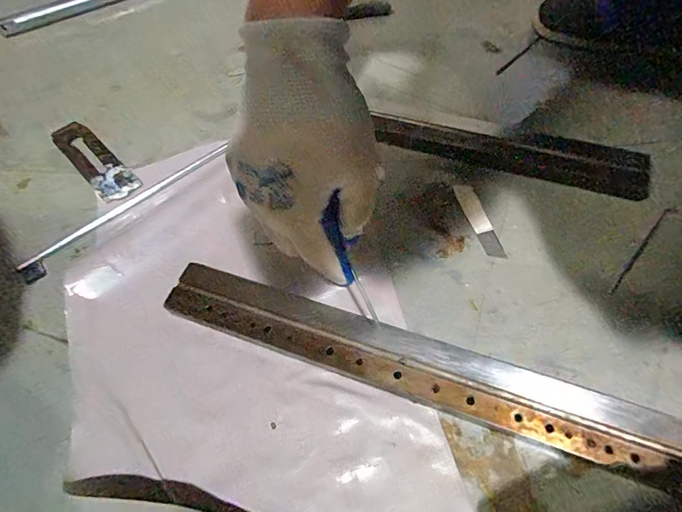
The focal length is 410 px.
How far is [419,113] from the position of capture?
48.7 cm

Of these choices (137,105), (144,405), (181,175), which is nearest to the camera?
(144,405)

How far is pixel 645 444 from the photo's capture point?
29.0 centimetres

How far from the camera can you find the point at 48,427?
0.360 meters

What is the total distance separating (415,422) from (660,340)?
23.1 centimetres

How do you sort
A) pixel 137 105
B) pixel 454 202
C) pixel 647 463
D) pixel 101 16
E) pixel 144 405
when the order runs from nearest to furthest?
pixel 647 463
pixel 144 405
pixel 454 202
pixel 137 105
pixel 101 16

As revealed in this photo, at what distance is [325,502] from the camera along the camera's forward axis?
12.19 inches

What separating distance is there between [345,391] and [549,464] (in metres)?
0.168

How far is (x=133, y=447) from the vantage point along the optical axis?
0.347 metres

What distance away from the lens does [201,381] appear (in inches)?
14.69

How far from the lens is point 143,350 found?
0.387m

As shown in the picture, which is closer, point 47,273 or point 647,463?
point 647,463

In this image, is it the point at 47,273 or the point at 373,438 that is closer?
the point at 373,438

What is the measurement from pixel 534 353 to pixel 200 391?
0.975ft

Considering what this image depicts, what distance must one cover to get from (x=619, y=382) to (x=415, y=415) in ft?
0.565

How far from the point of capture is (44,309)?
1.382ft

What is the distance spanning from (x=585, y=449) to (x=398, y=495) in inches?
5.65

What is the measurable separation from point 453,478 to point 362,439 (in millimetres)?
76

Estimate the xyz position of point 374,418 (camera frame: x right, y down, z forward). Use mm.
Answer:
(29, 135, 336)

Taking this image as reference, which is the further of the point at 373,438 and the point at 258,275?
the point at 258,275

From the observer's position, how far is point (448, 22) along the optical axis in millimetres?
608

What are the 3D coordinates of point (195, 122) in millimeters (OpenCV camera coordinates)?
(-186, -171, 534)

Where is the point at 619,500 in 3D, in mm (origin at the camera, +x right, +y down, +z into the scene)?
(207, 181, 292)
